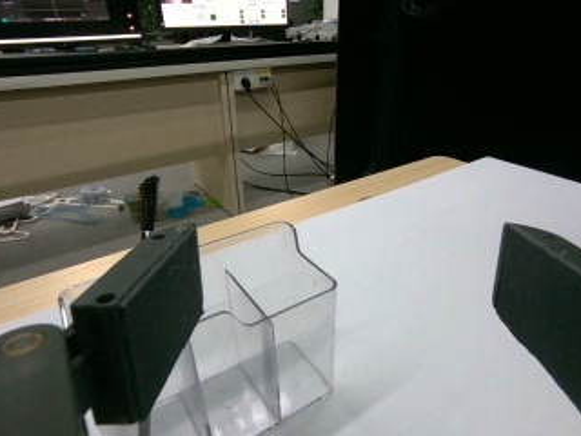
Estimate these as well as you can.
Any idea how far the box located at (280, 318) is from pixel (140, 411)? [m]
0.13 meters

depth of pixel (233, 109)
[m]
1.69 meters

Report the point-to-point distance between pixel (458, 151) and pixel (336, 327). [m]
1.13 meters

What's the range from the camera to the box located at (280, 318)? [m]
0.20 meters

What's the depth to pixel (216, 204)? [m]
2.09 meters

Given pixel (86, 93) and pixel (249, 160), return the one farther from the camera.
pixel (249, 160)

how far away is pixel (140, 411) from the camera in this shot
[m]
0.07 meters

